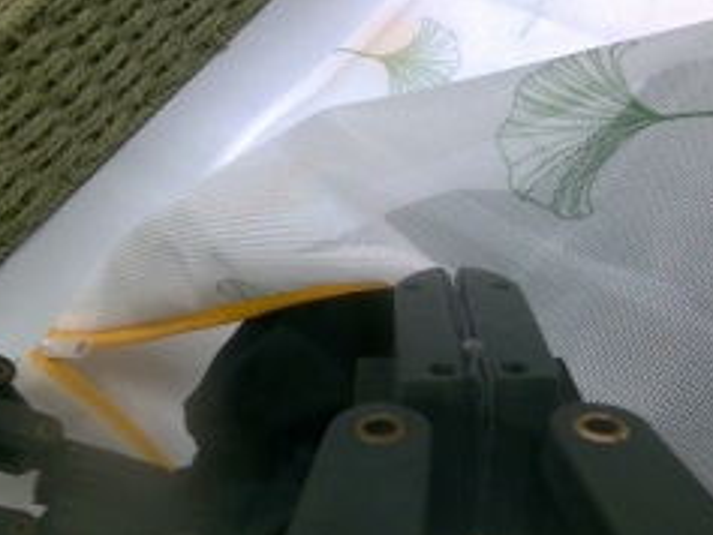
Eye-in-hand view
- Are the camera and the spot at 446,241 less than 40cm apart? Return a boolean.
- True
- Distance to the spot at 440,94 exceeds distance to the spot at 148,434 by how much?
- 4.7cm.
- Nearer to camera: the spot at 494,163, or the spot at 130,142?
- The spot at 494,163.
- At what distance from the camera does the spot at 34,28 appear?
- 27.4cm.
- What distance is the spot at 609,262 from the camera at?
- 21.6cm.
